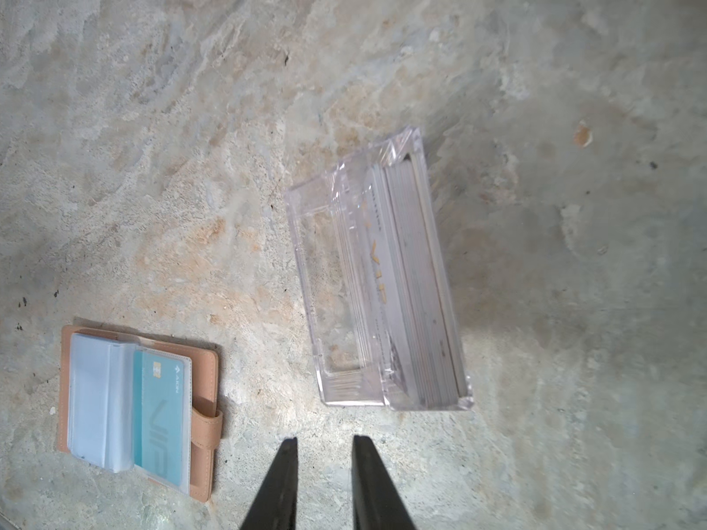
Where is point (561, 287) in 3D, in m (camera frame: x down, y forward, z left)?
(0.012, 0.167, -0.108)

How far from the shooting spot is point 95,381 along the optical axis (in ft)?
0.735

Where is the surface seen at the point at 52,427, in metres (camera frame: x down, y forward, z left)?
(0.145, 0.253, 0.290)

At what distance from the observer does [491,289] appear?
174mm

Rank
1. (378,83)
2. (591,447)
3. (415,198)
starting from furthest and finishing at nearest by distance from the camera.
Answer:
(378,83), (591,447), (415,198)

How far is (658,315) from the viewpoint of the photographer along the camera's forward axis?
6.21 inches

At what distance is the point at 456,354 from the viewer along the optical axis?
0.364ft

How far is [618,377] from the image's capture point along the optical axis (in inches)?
6.28

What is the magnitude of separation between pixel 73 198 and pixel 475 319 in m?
0.348

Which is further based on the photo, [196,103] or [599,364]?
[196,103]

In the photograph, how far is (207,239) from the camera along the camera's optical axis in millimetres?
220

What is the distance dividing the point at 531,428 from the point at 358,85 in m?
0.215

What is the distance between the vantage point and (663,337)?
15.7 centimetres

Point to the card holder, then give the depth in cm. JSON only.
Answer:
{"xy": [205, 367], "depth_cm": 20.9}

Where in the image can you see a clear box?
[328, 275]

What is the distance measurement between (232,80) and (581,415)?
0.294 meters

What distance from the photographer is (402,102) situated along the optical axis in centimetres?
19.1

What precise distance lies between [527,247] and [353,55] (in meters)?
0.153

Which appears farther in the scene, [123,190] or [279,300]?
[123,190]
